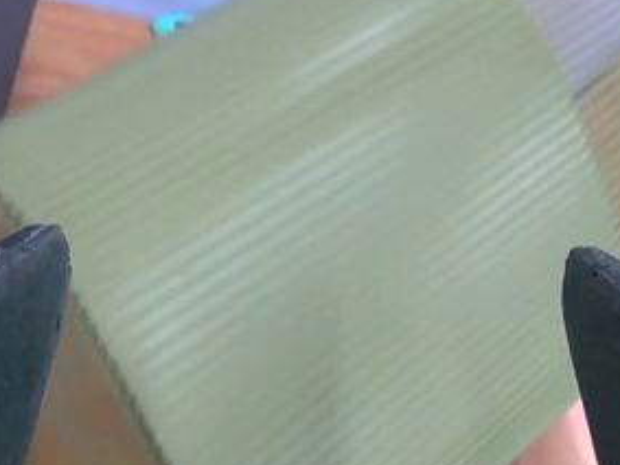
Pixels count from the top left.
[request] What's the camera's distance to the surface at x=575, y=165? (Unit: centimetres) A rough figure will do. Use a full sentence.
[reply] The camera depth at the surface at x=575, y=165 is 31 centimetres.
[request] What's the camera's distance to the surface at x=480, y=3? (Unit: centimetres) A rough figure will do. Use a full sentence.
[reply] The camera depth at the surface at x=480, y=3 is 31 centimetres.
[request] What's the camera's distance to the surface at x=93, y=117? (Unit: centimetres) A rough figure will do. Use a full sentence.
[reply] The camera depth at the surface at x=93, y=117 is 25 centimetres.
